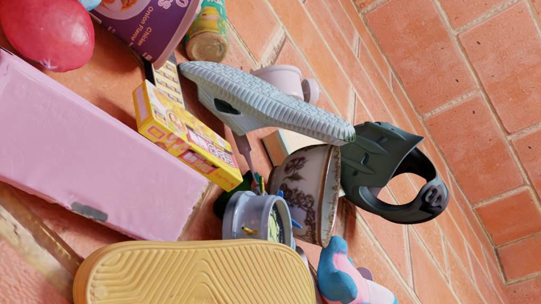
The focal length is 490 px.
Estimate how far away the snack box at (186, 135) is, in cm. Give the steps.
Opposite edges: (133, 99), (242, 181)
Real size ≈ 16.1 cm
Size in pixels = √((242 - 133)² + (181 - 99)²) = 136 px
Distance = focal length · real size / size in pixels = 490 · 16.1 / 136 = 58.0 cm
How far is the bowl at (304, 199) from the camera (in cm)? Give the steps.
Opposite edges: (322, 143), (322, 247)
Real size ≈ 15.8 cm
Size in pixels = 247 - 143 = 104 px
Distance = focal length · real size / size in pixels = 490 · 15.8 / 104 = 74.4 cm
